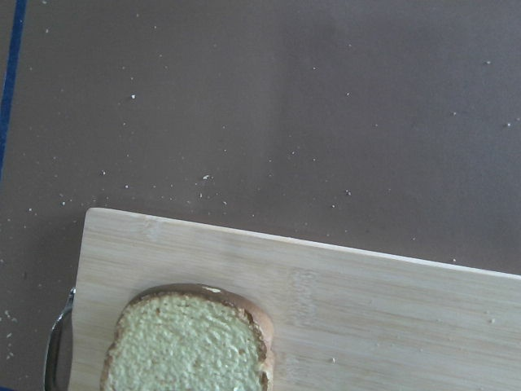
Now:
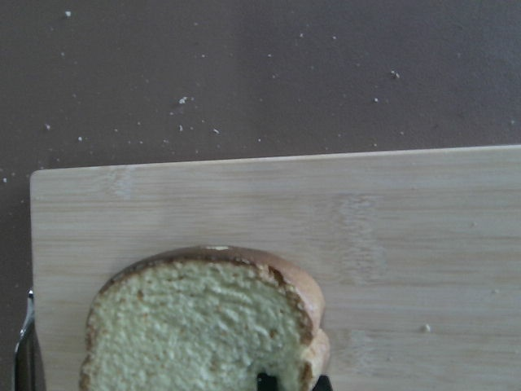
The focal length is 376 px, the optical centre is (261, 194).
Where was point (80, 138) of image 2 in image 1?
[126, 186]
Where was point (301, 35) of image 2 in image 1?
[293, 153]
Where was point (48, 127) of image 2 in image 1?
[104, 173]
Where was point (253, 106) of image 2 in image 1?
[251, 192]
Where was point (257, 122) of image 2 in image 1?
[252, 203]
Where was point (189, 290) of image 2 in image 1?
[190, 314]
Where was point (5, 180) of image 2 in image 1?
[63, 203]
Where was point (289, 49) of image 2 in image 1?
[282, 160]
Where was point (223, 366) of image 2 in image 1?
[202, 364]
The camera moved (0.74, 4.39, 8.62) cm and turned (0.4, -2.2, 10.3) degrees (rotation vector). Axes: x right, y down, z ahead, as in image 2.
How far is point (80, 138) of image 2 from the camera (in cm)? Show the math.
In image 1: (126, 186)
Lens distortion: small
Corrected for the turn = (126, 186) rotated by (-0.4, 2.2, -10.3) degrees = (143, 211)
Disparity in y = 211 - 138 = 73 px
Pixels from centre = 211 - 194 = 17 px
Depth = (focal length * move down - pixels from centre * move ahead) / disparity = (376 * 4.39 - 17 * 8.62) / 73 = (1650.64 - 146.54) / 73 = 1504.1 / 73 = 20.6 cm
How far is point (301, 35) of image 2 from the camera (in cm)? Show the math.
In image 1: (293, 153)
Lens distortion: small
Corrected for the turn = (293, 153) rotated by (-0.4, 2.2, -10.3) degrees = (300, 149)
Disparity in y = 149 - 35 = 114 px
Pixels from centre = 149 - 194 = -45 px
Depth = (focal length * move down - pixels from centre * move ahead) / disparity = (376 * 4.39 - (-45) * 8.62) / 114 = (1650.64 - (-387.9)) / 114 = 2038.54 / 114 = 17.9 cm
